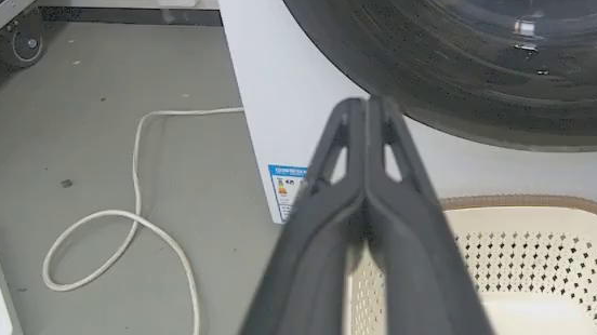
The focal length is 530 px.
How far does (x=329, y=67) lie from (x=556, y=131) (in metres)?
0.225

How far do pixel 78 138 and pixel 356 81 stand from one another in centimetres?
66.8

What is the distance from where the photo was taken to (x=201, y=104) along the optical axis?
1008mm

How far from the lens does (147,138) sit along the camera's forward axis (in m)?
0.959

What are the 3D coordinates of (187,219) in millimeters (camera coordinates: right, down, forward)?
(-158, 73, 811)

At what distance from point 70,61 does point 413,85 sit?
951 mm

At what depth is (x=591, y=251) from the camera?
0.551 metres

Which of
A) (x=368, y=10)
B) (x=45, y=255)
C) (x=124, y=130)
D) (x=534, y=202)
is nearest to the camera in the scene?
(x=368, y=10)

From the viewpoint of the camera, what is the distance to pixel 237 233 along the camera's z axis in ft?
2.546

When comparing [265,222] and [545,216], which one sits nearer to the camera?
[545,216]

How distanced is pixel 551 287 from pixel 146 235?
54.1cm

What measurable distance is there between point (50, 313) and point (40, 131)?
41.2 cm

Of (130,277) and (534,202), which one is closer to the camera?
(534,202)

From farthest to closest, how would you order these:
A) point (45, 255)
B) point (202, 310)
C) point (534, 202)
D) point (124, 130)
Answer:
point (124, 130) > point (45, 255) > point (202, 310) > point (534, 202)

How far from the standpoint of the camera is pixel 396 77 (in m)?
0.469

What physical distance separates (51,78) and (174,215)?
1.752 feet

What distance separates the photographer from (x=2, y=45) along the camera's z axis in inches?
45.23

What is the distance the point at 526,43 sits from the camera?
0.440m

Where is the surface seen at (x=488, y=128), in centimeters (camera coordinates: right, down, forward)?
(17.5, -3.4, 47.6)

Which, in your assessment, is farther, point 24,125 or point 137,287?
point 24,125

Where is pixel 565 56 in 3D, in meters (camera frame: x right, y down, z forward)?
(0.229, -0.093, 0.425)

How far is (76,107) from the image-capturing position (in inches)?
41.82

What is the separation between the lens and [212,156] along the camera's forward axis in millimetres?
901
